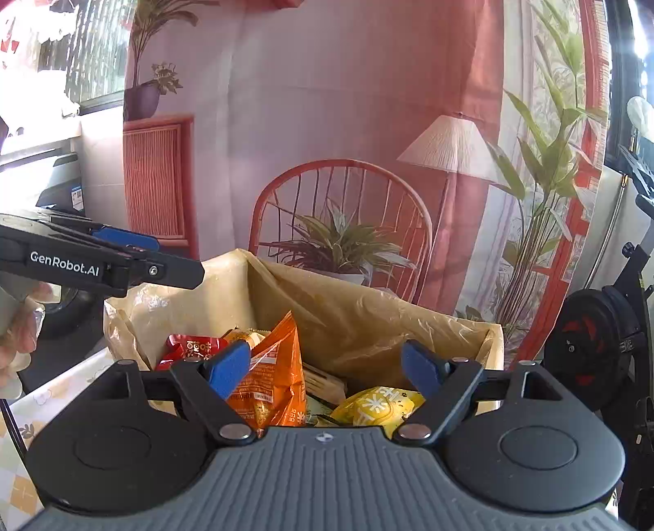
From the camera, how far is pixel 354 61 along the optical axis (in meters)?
0.490

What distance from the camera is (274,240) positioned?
2.165 ft

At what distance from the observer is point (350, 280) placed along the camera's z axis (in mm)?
697

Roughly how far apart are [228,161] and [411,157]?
1.232 ft

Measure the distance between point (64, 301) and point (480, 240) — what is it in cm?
136.8

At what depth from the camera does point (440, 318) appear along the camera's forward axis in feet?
0.842

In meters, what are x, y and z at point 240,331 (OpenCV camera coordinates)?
(-0.100, 0.073, 0.345)

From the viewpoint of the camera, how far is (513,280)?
696mm

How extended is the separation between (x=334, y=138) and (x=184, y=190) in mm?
337

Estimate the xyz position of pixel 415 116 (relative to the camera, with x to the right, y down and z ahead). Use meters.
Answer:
(0.180, -0.305, 0.534)

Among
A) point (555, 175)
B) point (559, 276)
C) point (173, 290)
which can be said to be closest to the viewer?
point (173, 290)

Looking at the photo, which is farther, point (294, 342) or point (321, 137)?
point (321, 137)

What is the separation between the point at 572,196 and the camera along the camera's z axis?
583 millimetres

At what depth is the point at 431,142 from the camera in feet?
1.823

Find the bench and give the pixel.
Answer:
(24, 412)

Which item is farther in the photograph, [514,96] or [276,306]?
[514,96]

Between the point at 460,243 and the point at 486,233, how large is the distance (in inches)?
2.83

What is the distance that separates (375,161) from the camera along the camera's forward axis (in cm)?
58.0
